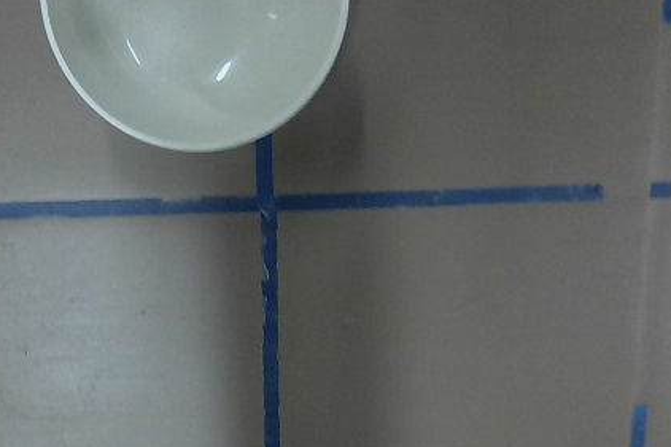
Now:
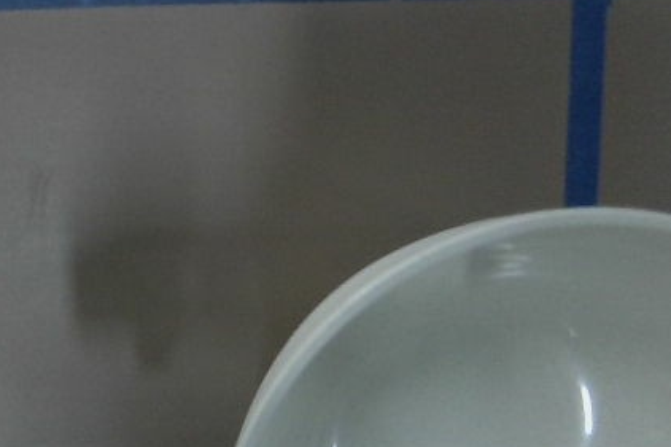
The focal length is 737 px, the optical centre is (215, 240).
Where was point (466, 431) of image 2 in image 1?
[204, 16]
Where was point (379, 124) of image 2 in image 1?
out of view
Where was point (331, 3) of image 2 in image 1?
out of view
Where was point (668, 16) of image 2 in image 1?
out of view
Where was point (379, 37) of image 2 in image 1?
out of view
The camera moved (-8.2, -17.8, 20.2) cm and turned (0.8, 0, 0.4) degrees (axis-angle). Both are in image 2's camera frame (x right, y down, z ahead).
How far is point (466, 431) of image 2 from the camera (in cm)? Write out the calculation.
Match in image 1: (204, 16)
Lens distortion: small
With the camera's turn undone = (204, 16) rotated by (-0.8, 0, -0.4) degrees = (203, 27)
Shift in y = 27 - 431 = -404 px
Pixels from centre = 27 - 240 = -213 px
Depth = (focal length * move down - pixels from centre * move ahead) / shift = (737 * (-17.8) - (-213) * 20.2) / (-404) = (-13118.6 - (-4302.6)) / (-404) = -8816 / (-404) = 21.8 cm
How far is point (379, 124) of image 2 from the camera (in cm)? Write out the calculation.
Match in image 1: out of view, so can't triangulate
Depth ≈ 20.4 cm
